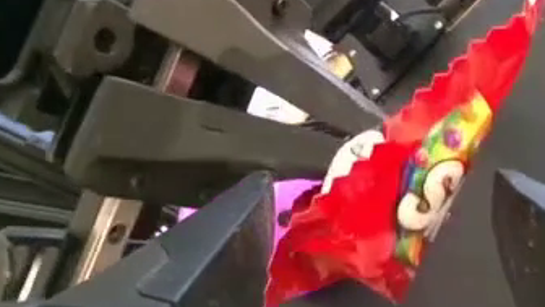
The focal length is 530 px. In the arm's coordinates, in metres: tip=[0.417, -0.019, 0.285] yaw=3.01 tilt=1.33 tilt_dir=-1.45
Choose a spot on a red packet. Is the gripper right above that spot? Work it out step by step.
Red packet: pixel (357, 237)
Going straight down, the gripper lands at: (391, 191)
Error right in the image ≈ -0.008 m
Error up in the image ≈ -0.010 m
Image right, in the arm's axes = (cos(yaw), sin(yaw)) = (cos(3.01), sin(3.01)) = (-0.991, 0.131)
Image up, in the arm's axes = (-sin(yaw), cos(yaw)) = (-0.131, -0.991)
Move = error right × image right + error up × image up = -0.008 × (-0.991, 0.131) + (-0.010) × (-0.131, -0.991) = (0.009, 0.009) m
New position = tip + move = (0.417, -0.019) + (0.009, 0.009) = (0.426, -0.010) m
Distance to move = √(0.009² + 0.009²) = 0.013 m
Lined up (within 0.02 m)? 0.013 < 0.02, so yes
